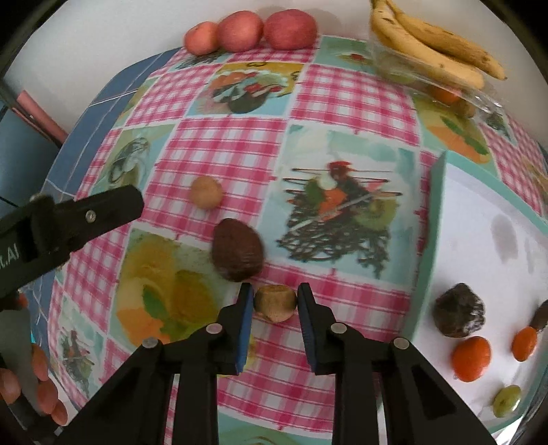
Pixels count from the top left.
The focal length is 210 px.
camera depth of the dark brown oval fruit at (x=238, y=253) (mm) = 124
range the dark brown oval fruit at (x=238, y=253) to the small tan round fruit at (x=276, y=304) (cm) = 3.8
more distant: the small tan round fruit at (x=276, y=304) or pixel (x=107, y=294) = pixel (x=107, y=294)
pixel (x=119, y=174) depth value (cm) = 19.4
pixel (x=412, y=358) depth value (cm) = 5.2
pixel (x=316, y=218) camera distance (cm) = 14.7
